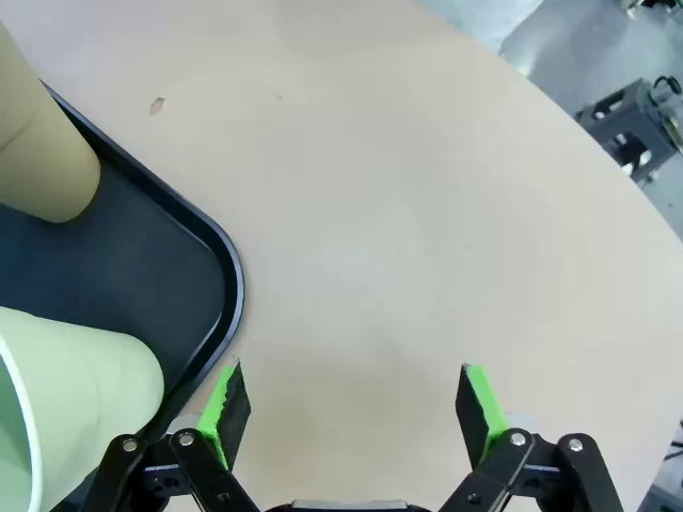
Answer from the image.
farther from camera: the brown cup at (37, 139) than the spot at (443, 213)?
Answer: No.
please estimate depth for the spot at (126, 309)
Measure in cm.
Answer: 23.2 cm.
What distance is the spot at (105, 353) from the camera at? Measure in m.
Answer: 0.156 m.
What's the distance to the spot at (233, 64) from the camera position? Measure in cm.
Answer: 27.2 cm.
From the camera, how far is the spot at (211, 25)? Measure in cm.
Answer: 27.6 cm.
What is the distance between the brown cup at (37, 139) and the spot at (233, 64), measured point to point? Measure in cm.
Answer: 16.9 cm.
